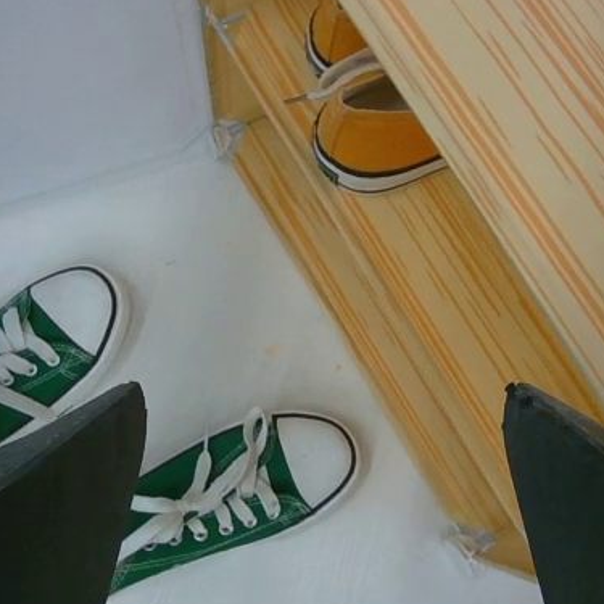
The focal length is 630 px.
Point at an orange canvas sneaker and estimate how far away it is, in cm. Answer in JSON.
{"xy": [332, 36], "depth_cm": 36.5}
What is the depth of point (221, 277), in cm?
52.9
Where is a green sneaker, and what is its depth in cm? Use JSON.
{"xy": [256, 479], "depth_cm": 44.8}
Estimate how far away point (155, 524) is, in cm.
41.3
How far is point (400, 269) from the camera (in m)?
0.383
